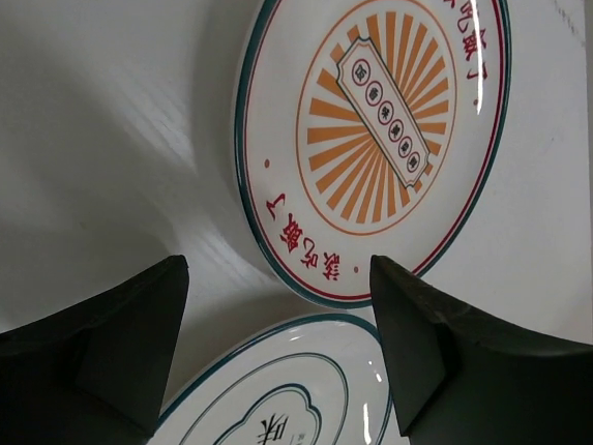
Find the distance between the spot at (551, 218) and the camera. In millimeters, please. 384 millimeters, roughly.
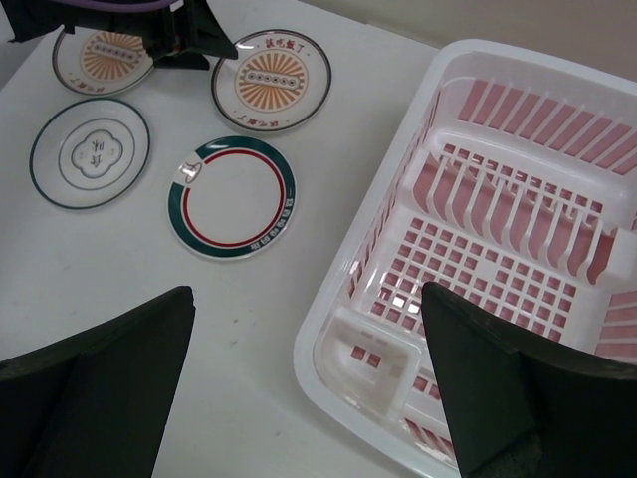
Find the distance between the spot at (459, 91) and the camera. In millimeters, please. 462 millimeters, roughly.
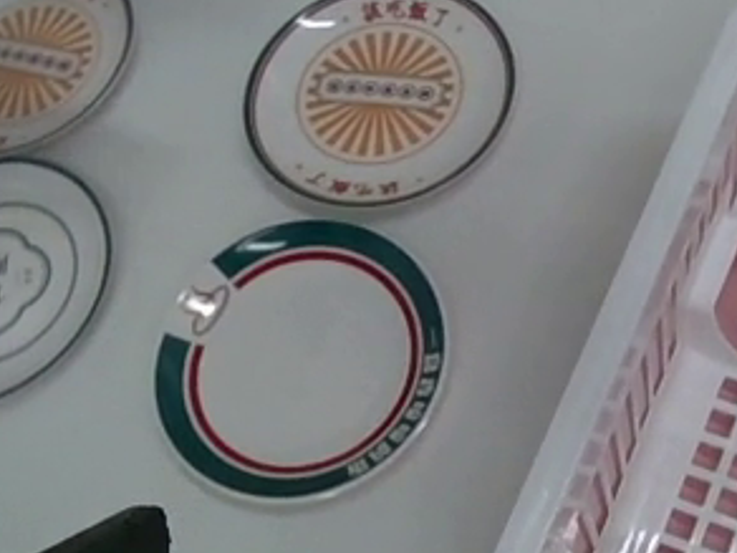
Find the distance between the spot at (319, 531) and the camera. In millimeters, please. 553 millimeters, roughly.
